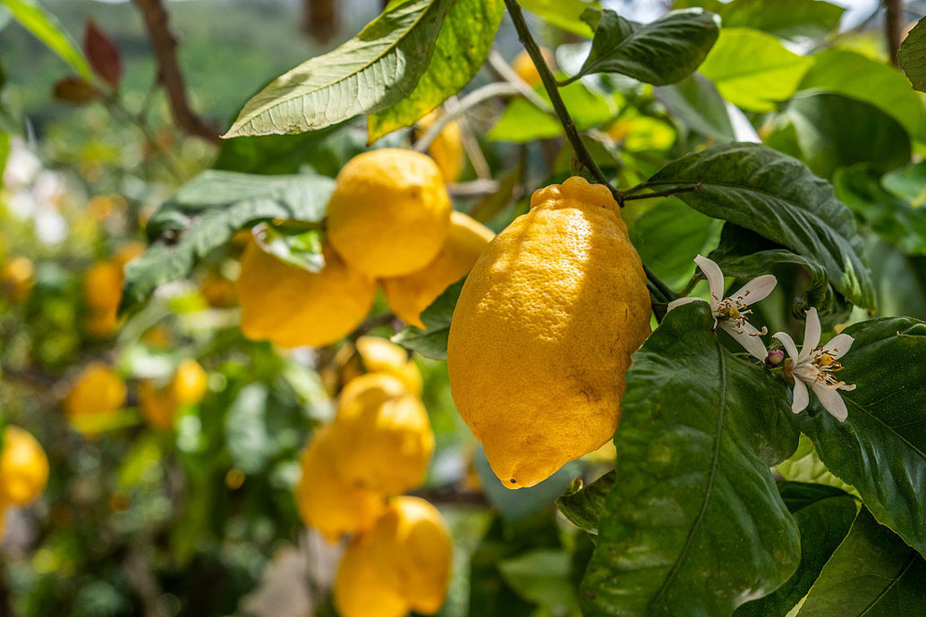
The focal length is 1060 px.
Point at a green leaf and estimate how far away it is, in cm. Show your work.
Pixel: (774, 207)
Opposite edges: (683, 156), (870, 278)
Size in pixels = √((870 − 683)² + (278 − 156)²) = 223 px
Actual size ≈ 8.4 cm
Distance = focal length × actual size / size in pixels = 1060 × 8.4 / 223 = 39.9 cm
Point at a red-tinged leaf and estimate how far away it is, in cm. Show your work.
Pixel: (102, 54)
Opposite edges: (87, 20), (117, 86)
Size in pixels = √((117 − 87)² + (86 − 20)²) = 72 px
Actual size ≈ 5.9 cm
Distance = focal length × actual size / size in pixels = 1060 × 5.9 / 72 = 86.9 cm
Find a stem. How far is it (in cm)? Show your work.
Pixel: (462, 110)
Opposite edges: (415, 143), (507, 83)
Size in pixels = √((507 − 415)² + (143 − 83)²) = 110 px
Actual size ≈ 6.4 cm
Distance = focal length × actual size / size in pixels = 1060 × 6.4 / 110 = 61.7 cm
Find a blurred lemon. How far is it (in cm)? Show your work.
Pixel: (389, 212)
Opposite edges: (366, 273), (412, 151)
Size in pixels = √((412 − 366)² + (273 − 151)²) = 130 px
Actual size ≈ 6.1 cm
Distance = focal length × actual size / size in pixels = 1060 × 6.1 / 130 = 49.7 cm
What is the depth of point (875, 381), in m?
0.36
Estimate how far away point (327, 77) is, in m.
0.38
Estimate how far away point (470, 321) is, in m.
0.35
